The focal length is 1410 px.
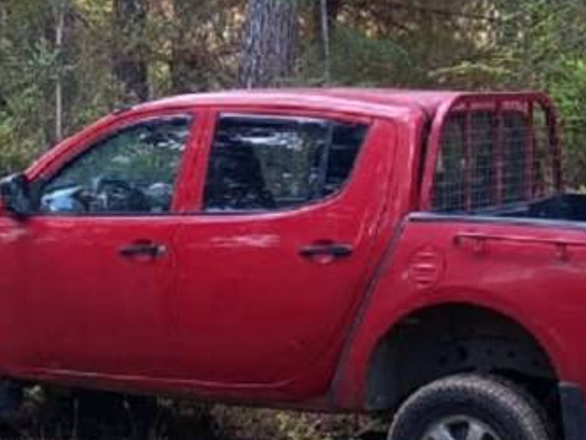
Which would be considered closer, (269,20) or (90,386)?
(90,386)

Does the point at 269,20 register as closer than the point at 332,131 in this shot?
No

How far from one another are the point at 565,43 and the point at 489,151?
2.67 metres

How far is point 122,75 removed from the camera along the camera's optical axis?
13.1 metres

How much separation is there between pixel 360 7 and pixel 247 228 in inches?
316

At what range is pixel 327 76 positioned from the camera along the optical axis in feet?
40.1

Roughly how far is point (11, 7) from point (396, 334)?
23.6 feet

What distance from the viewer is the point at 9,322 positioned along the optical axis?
6.80m

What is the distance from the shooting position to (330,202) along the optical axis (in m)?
6.01

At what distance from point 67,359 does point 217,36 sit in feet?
26.5

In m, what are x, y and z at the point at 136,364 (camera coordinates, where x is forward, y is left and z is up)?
(6.51, 0.72, -0.67)

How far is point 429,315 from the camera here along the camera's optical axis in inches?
232

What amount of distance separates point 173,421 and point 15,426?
2.69ft

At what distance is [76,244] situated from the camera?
21.6 feet

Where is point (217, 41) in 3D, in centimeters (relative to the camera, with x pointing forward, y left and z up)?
(1428, 76, 181)

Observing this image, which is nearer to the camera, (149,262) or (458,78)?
(149,262)

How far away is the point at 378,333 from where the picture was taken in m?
5.86

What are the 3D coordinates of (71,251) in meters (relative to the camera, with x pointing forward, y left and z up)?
(6.59, 1.03, -0.15)

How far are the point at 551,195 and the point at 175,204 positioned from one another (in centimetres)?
191

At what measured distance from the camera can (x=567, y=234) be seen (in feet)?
17.8

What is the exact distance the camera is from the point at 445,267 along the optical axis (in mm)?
5669
